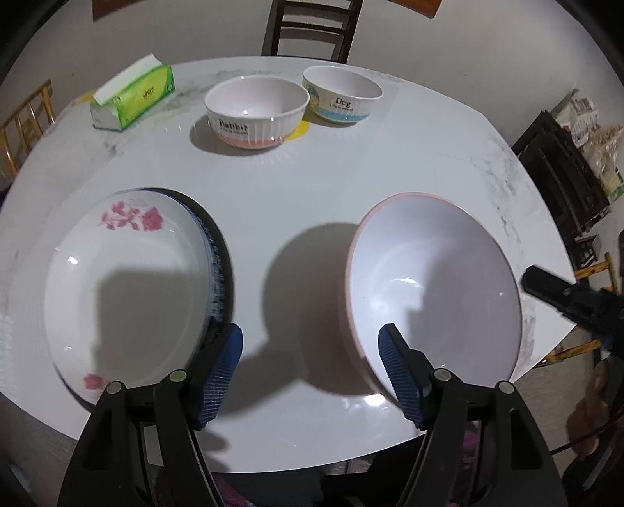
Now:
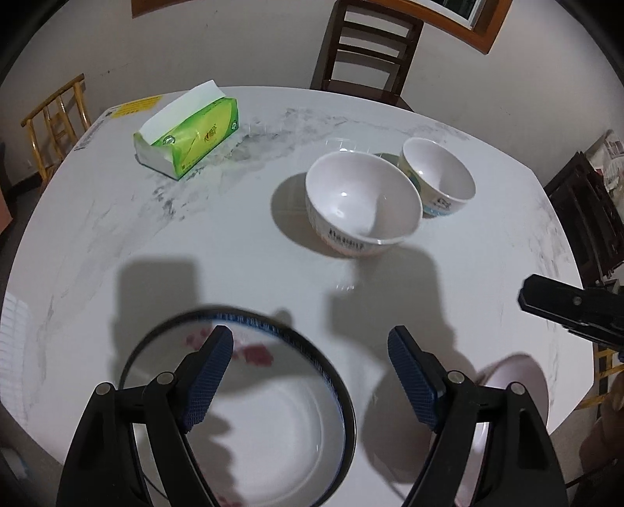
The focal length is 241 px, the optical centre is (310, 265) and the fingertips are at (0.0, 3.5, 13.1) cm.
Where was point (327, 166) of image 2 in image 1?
[228, 88]
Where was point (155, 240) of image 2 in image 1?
[99, 172]
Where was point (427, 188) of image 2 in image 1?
[324, 92]
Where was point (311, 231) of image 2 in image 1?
[216, 137]
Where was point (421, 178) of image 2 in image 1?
[318, 86]
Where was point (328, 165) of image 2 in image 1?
[229, 87]
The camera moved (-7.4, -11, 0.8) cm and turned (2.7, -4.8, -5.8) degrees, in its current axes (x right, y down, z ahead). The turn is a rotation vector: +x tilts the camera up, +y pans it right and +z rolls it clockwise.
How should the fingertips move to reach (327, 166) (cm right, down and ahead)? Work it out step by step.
Match in image 1: (228, 88)
Lens distortion: too large to triangulate
Estimated depth: about 22.8 cm
Right of the camera: about 1.7 cm
Down from the camera: about -10.0 cm
From the fingertips = (right, down, depth) - fingertips = (1.7, -10.0, 22.8) - (0.0, 3.5, 13.1) = (1.7, -13.5, 9.7) cm
If I closed now, would that point be between the fingertips? no
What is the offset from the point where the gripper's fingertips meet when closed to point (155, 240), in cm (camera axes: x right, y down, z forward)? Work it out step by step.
Match in image 1: (99, 172)
Lens distortion: too large to triangulate
Estimated depth: about 22.6 cm
Right of the camera: about -17.3 cm
Down from the camera: about -2.8 cm
From the fingertips = (right, down, depth) - fingertips = (-17.3, -2.8, 22.6) - (0.0, 3.5, 13.1) = (-17.3, -6.3, 9.5) cm
If I closed now, would that point be between the fingertips? no
